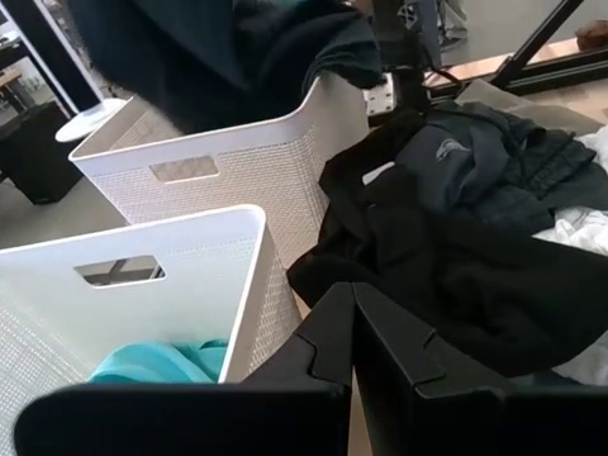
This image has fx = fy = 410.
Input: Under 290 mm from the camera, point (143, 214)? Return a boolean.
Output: false
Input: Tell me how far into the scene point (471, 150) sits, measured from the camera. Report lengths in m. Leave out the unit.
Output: 0.366
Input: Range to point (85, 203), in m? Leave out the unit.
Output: 3.059
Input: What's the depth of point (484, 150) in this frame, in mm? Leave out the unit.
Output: 362
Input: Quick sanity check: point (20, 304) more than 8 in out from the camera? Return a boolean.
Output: true
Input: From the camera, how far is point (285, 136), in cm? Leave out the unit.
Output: 39.7
